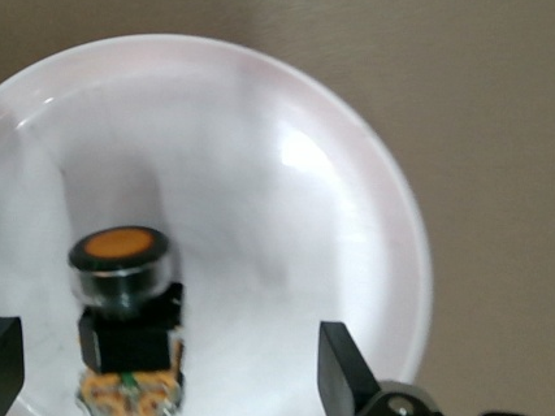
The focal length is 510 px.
Which side of the fingers is the white plate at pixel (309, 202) on, and how far over? I need it in m. Return JSON. Count right as positive.
Answer:
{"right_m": 0.048}
Please state the horizontal and vertical adjustment that aligns the gripper's axis with the orange switch. I need it in m. Return JSON. Count right and up as positive.
Answer:
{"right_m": -0.016, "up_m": 0.003}
Determine if the end effector, advanced 0.011 m along its pointing direction, would still be short of the white plate. Return JSON.
Answer:
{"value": true}
in my own camera frame should I move up or down so I'm pointing straight at the white plate
Return JSON.
Answer:
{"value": "up"}
